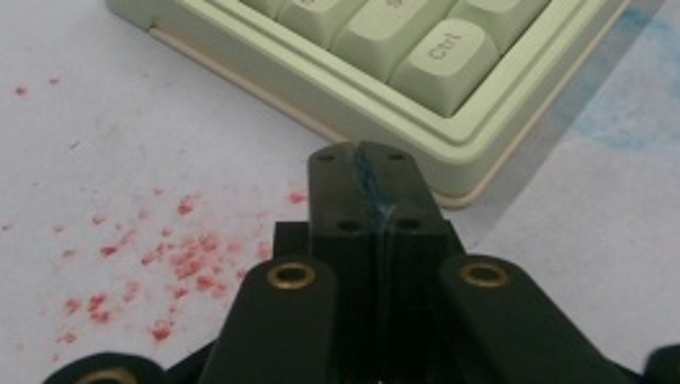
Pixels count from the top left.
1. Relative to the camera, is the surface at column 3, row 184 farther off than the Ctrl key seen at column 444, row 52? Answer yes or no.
Yes.
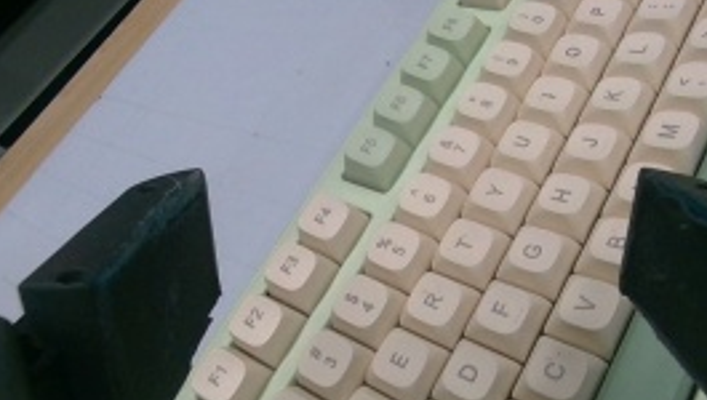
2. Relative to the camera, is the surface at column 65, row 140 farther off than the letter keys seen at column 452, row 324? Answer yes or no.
Yes.
